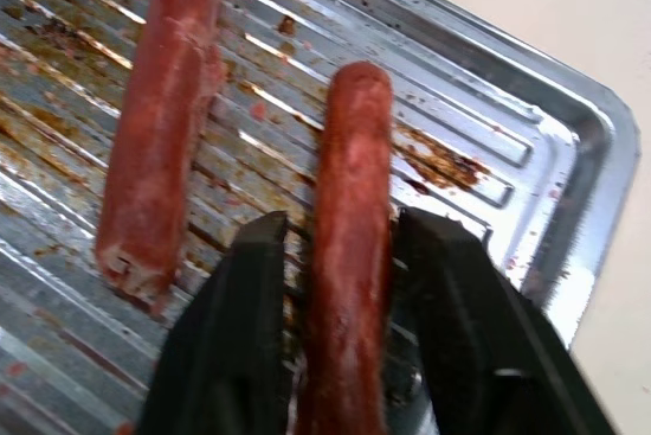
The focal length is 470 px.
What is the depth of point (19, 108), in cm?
10.7
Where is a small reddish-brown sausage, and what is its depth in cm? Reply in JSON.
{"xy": [339, 434], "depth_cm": 7.9}
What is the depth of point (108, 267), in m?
0.084
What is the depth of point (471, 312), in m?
0.066
